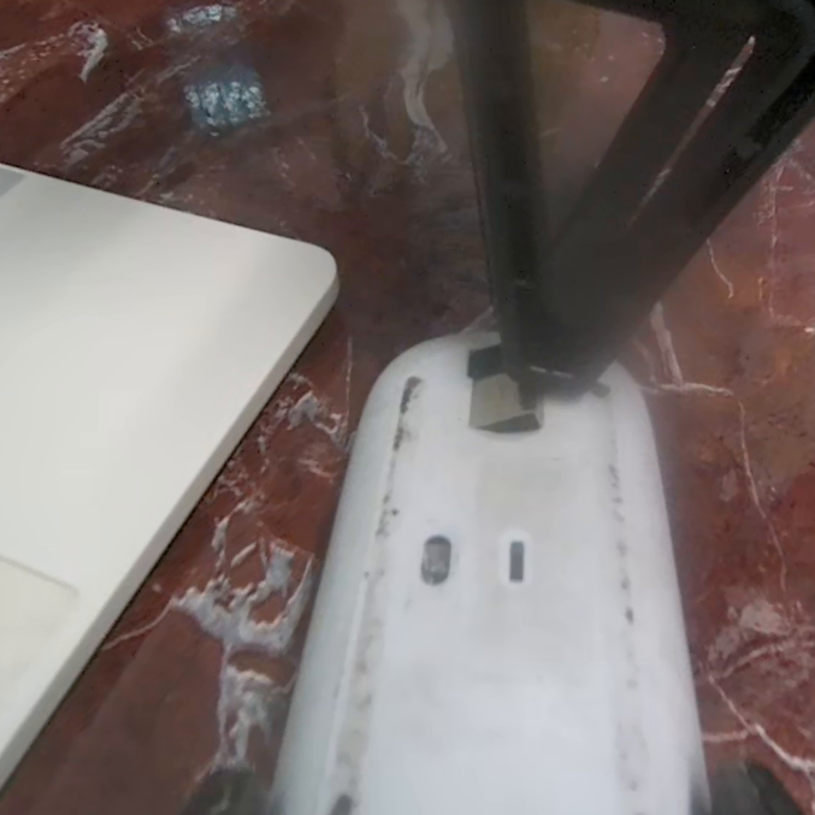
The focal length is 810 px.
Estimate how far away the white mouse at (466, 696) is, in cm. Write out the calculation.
True size ≈ 5.0 cm
Edges: (293, 696), (695, 696)
Size in pixels = 695 − 293 = 402 px
Distance = focal length × true size / size in pixels = 810 × 5.0 / 402 = 10.1 cm
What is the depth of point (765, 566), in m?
0.142
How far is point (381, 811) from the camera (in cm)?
8.8
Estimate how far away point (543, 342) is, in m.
0.133
